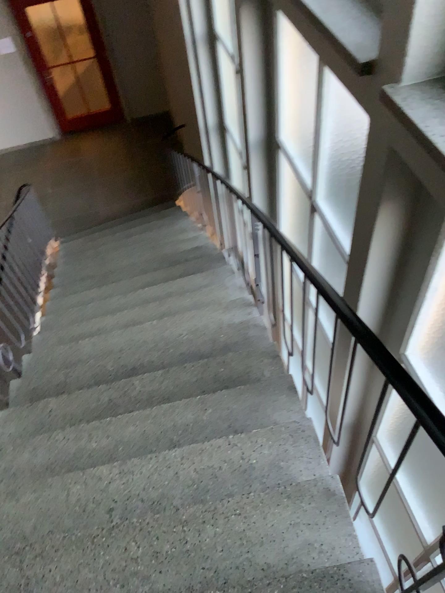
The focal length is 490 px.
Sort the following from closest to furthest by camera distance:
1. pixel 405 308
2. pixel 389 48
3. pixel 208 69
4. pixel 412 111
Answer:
pixel 412 111, pixel 389 48, pixel 405 308, pixel 208 69

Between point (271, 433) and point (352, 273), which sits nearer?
point (352, 273)

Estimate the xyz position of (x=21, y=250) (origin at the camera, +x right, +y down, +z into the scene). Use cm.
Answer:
(-164, -33, 402)

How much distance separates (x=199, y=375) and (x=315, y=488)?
3.41 feet

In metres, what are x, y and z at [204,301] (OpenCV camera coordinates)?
(-0.13, 0.08, 3.60)

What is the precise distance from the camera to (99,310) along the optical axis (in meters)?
3.82

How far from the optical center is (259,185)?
358 centimetres

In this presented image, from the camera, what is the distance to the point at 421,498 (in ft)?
8.01

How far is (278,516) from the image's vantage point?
1761 millimetres

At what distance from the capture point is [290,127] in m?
2.99

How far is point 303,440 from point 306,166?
1574mm

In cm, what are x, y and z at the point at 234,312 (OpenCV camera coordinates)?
(9, 15, 334)

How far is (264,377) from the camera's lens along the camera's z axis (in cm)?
259

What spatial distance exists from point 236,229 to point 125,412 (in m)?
1.85

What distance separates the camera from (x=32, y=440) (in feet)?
8.02

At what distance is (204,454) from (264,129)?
2061 mm

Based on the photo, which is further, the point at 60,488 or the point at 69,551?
the point at 60,488

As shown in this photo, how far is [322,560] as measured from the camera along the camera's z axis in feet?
5.36

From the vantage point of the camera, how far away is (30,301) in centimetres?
372

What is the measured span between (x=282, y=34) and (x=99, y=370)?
2.18 meters

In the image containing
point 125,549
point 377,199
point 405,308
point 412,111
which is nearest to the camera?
point 412,111

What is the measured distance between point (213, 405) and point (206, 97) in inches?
130

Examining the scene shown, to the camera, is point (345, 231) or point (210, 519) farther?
point (345, 231)
